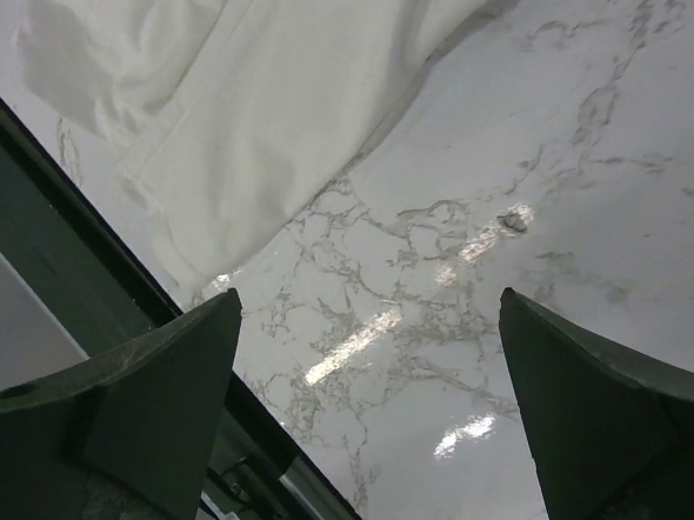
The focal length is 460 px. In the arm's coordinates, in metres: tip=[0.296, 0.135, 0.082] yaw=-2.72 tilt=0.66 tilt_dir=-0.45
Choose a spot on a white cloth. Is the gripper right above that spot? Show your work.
White cloth: pixel (237, 79)
Spot straight below the gripper: (440, 233)
Gap right in the image ≈ -0.104 m
Gap up in the image ≈ 0.065 m
Image right, in the arm's axes = (cos(yaw), sin(yaw)) = (cos(-2.72), sin(-2.72)) = (-0.912, -0.409)
Image up, in the arm's axes = (-sin(yaw), cos(yaw)) = (0.409, -0.912)
Move = gap right · image right + gap up · image up = -0.104 · (-0.912, -0.409) + 0.065 · (0.409, -0.912) = (0.121, -0.017) m
New position = tip + move = (0.296, 0.135) + (0.121, -0.017) = (0.417, 0.118) m
Length of the move = √(0.121² + (-0.017)²) = 0.122 m
Lined up (within 0.02 m)? 0.122 ≥ 0.02, so no
